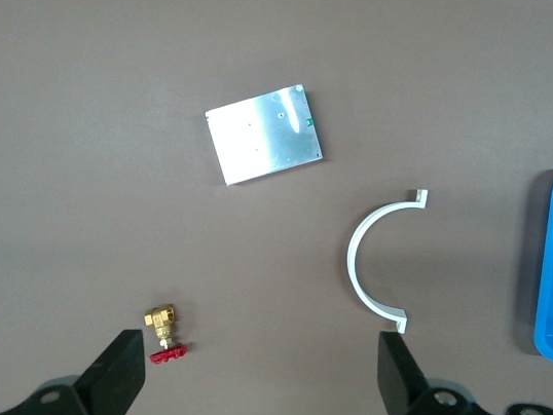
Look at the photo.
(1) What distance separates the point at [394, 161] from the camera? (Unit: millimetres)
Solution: 544 mm
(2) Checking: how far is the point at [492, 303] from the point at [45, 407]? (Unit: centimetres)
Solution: 59.1 cm
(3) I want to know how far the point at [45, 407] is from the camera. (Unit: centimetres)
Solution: 10.3 cm
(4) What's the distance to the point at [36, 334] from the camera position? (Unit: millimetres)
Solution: 599 mm
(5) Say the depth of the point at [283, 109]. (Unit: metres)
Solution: 0.506 m
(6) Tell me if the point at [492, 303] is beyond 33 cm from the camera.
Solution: Yep
